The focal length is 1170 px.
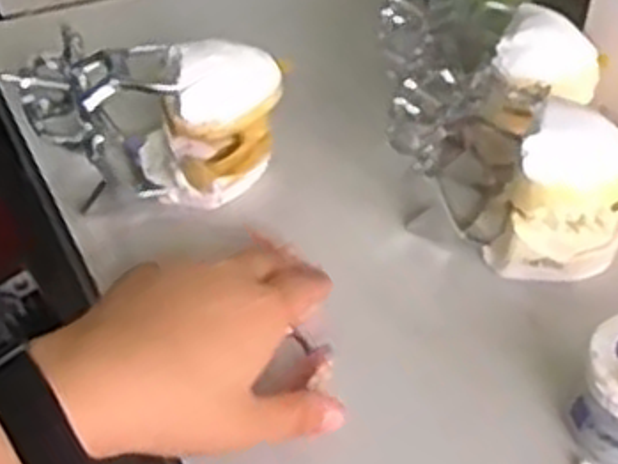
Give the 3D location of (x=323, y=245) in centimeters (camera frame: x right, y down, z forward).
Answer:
(0.7, 0.7, 60.6)

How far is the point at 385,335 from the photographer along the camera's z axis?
22.02 inches

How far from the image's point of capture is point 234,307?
0.47m

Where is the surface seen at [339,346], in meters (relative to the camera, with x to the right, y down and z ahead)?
(0.014, 0.054, 0.554)

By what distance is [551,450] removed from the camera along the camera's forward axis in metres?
0.51

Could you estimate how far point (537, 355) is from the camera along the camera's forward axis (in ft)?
1.80

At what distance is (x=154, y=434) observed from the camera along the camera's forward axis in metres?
0.45

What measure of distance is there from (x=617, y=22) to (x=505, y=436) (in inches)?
9.61

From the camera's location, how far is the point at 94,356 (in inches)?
17.41

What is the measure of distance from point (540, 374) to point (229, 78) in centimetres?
20.9

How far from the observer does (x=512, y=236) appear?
57.4 cm

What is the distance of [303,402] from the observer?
0.49 m

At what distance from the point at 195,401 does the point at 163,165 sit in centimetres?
21.3

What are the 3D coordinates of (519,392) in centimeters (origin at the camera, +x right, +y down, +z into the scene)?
(9.6, 7.2, 53.2)

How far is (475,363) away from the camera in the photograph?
545mm

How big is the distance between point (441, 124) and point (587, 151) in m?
0.07
